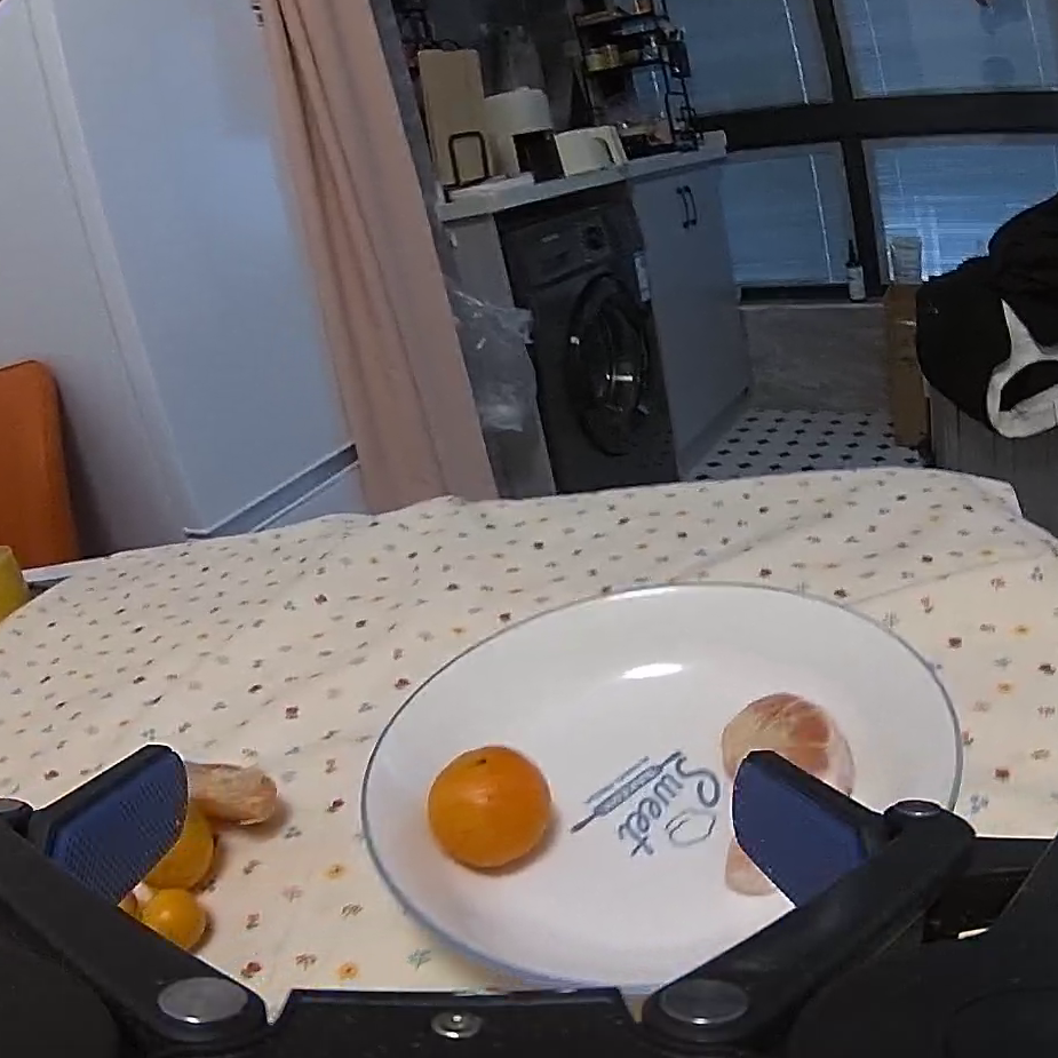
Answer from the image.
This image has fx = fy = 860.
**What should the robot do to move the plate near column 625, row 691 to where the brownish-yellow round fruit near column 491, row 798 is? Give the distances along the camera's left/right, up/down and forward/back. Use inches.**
2.3 inches left, then 0.9 inches down, then 3.0 inches back.

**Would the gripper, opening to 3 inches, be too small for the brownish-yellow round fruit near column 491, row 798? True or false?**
False.

